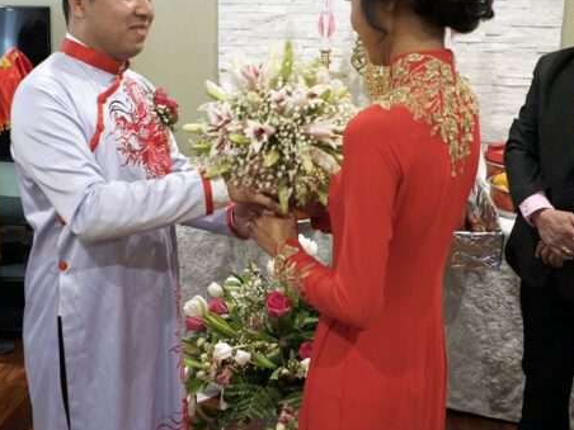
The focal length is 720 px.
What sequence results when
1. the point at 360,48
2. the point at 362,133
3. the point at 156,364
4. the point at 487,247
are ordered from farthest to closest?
the point at 360,48
the point at 487,247
the point at 156,364
the point at 362,133

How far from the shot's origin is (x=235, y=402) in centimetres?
208

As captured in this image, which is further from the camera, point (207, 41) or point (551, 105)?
point (207, 41)

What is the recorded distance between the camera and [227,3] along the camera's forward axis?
157 inches

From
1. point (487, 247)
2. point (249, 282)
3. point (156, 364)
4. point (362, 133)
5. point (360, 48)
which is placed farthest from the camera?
point (360, 48)

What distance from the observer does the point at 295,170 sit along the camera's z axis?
138 centimetres

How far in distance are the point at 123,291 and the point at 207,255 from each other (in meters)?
1.67

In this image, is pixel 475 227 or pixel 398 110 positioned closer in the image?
pixel 398 110

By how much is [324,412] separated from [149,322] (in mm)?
585

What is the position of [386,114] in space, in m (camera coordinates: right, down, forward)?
(0.17, -0.17, 1.22)

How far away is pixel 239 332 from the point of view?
2172 millimetres

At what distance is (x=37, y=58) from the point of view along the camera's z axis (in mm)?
4035

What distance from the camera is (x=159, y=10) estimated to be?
412 centimetres

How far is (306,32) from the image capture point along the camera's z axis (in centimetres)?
394

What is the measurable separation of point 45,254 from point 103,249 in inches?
5.7

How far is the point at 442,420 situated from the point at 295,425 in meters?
0.56

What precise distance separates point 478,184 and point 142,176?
195 cm

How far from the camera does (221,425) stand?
6.86ft

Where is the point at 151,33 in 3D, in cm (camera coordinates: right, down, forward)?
(-80, -107, 419)

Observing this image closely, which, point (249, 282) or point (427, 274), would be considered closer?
point (427, 274)

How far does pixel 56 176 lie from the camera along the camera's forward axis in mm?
1574

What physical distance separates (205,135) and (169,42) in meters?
2.87

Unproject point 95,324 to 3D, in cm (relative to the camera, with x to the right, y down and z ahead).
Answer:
(-46, 26, 172)
